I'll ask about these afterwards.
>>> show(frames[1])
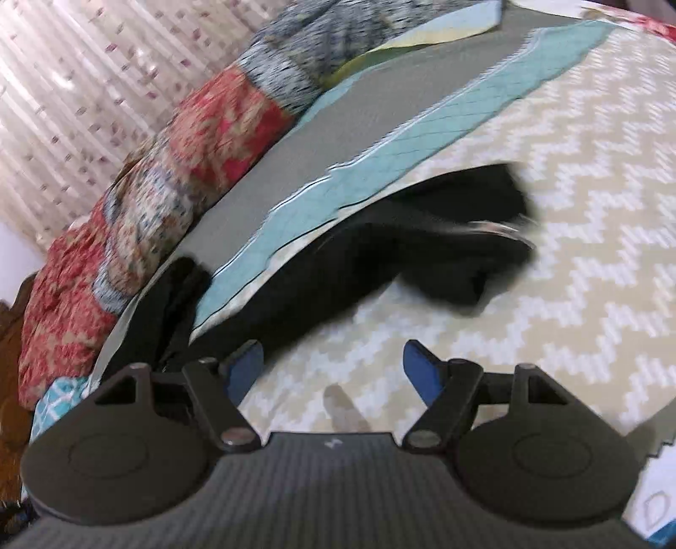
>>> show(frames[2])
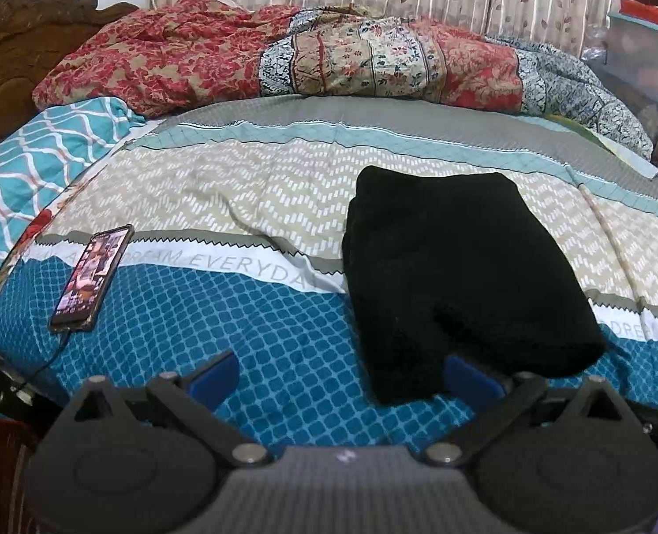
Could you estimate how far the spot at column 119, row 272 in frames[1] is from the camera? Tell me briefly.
Somewhere near 65cm.

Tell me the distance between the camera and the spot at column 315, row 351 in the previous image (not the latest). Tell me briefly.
Around 23cm.

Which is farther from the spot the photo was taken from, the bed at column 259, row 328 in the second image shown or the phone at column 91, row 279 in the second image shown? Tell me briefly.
the phone

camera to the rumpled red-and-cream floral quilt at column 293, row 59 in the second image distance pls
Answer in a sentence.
That's 64cm.

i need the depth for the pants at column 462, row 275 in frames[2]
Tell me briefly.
Around 22cm.

